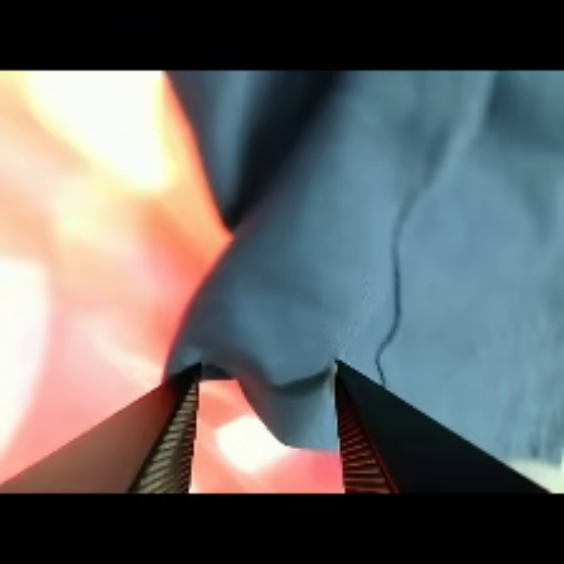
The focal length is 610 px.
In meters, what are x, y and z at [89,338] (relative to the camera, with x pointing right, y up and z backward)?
(-0.053, -0.014, -0.186)

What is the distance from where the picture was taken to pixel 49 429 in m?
0.188

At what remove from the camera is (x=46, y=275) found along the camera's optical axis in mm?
173

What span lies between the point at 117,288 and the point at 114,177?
0.112 ft

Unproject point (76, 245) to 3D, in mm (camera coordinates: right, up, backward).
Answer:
(-54, 13, -174)

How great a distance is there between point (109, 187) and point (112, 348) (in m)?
0.051

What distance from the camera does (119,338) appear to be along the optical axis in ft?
0.626

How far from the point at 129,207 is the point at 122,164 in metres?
0.013

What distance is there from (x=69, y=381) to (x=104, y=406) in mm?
15

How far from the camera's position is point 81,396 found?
0.624 ft

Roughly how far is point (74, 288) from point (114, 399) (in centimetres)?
4.1

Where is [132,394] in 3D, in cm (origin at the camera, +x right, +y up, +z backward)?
(-4.3, -3.3, -19.8)

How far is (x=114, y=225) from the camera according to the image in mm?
178

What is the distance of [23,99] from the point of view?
6.05 inches

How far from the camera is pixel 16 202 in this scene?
0.529 ft

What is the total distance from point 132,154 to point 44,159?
24mm

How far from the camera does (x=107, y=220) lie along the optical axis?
176mm

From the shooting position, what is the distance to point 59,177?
0.540 ft
